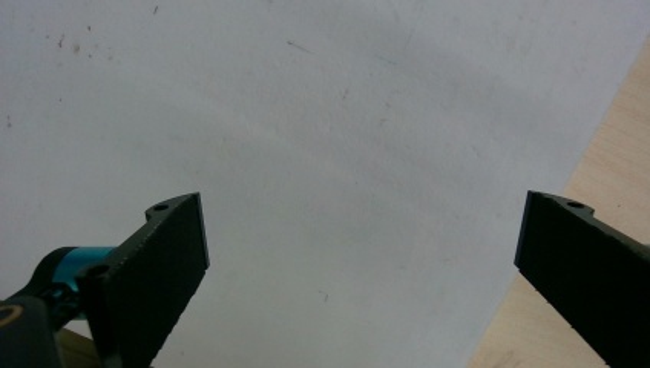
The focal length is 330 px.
how far away is point x=400, y=184 from the camera in this shot
a. 14.6 in b. 26.3 in c. 8.1 in
c
Say the depth of point x=138, y=118.
a. 8.3 in b. 4.5 in c. 2.5 in
a
what is the distance from camera to point x=574, y=149 minus the distance to point x=563, y=215
a. 22.3 in b. 49.0 in c. 4.6 in d. 10.1 in
c
Can you estimate how far point x=62, y=46 is from point x=49, y=135?
a. 0.9 in b. 3.7 in c. 1.4 in d. 2.3 in
d
At what distance from the camera does point x=204, y=313 appear?
a. 30.3 in b. 16.4 in c. 8.8 in
c
